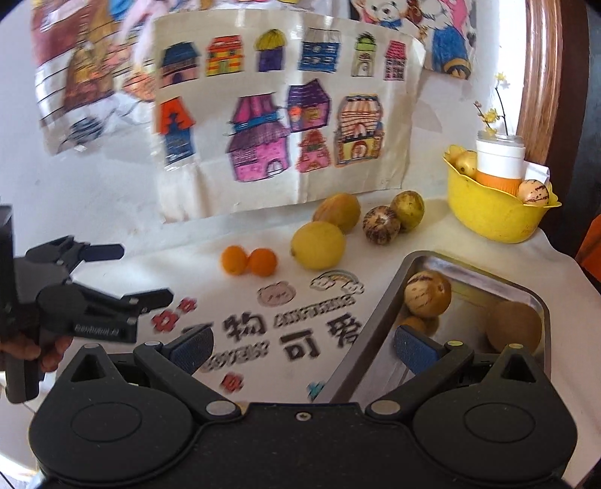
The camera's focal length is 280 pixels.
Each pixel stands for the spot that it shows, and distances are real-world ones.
Measured point to point, the point at 115,388 and the point at 124,174 are 0.323 meters apart.
Measured from the camera, the point at 453,110 is 0.386 meters away.
The point at 348,387 lies at roughly 0.211 meters from the camera.
The estimated depth of the point at 124,174 from the camera is 0.288 meters.
Going straight from the point at 453,110 to the point at 348,387 covers 0.459 meters.
